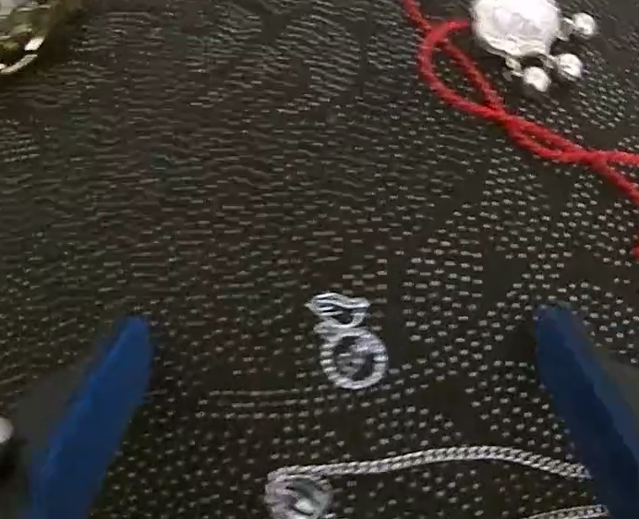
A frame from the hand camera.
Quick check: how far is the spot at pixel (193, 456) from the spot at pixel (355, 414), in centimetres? approx. 3.5 centimetres
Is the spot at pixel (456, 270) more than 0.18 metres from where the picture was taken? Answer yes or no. no
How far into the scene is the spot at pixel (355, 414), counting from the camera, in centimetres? approx. 11.5 centimetres
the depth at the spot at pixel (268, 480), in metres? approx. 0.111 metres
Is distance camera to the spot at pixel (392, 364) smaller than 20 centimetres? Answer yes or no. yes
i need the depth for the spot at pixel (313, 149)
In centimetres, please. approx. 13.8 centimetres
